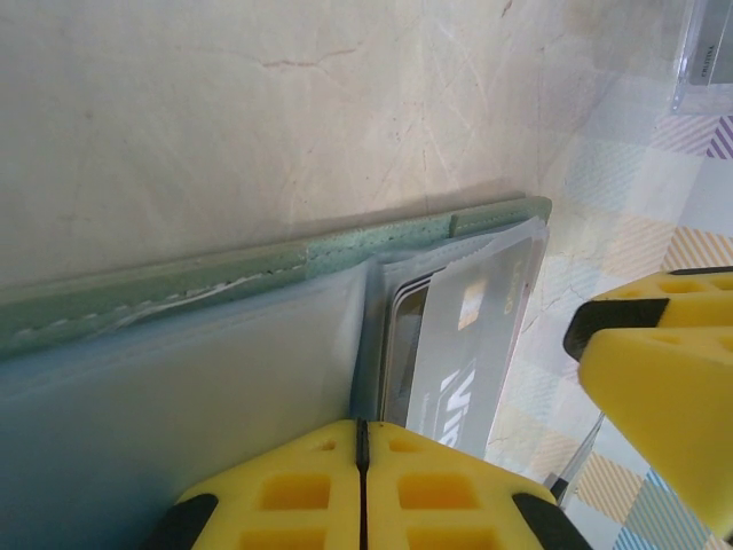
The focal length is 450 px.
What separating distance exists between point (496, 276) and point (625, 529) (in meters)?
0.761

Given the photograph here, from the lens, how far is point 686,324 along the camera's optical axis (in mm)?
114

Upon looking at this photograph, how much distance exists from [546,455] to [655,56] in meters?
0.287

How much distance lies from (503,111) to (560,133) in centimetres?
4.5

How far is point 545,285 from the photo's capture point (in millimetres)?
186

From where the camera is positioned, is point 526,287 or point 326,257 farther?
point 526,287

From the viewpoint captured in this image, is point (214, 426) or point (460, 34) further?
point (460, 34)

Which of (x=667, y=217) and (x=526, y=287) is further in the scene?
(x=667, y=217)

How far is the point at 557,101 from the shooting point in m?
0.130

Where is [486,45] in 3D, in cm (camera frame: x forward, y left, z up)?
(9.2, -2.6, 4.8)

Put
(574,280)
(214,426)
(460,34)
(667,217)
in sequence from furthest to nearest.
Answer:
(667,217) > (574,280) > (460,34) > (214,426)

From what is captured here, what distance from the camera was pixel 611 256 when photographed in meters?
0.273

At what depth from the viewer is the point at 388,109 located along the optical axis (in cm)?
7.7

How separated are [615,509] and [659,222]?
0.495 metres

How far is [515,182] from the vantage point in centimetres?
12.8

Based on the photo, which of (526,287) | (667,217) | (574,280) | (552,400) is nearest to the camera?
(526,287)

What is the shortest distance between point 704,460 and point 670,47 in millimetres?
207

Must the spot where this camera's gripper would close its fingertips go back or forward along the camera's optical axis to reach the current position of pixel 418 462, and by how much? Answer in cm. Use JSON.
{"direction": "back", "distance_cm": 2.1}

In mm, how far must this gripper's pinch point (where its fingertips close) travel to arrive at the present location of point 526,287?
61

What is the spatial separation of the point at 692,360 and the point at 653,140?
216 millimetres

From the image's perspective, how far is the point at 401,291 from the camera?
0.256 ft

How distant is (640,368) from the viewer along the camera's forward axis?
9.5cm

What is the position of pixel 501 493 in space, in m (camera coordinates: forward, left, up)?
(0.062, -0.020, -0.030)

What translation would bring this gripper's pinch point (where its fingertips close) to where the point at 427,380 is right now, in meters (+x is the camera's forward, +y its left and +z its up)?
(0.002, -0.014, 0.013)

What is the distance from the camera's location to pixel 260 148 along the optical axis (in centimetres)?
6.0

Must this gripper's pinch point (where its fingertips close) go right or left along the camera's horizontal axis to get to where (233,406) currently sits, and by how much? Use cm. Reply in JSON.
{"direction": "left", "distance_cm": 1.9}

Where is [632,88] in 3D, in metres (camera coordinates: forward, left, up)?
(0.186, -0.114, 0.078)
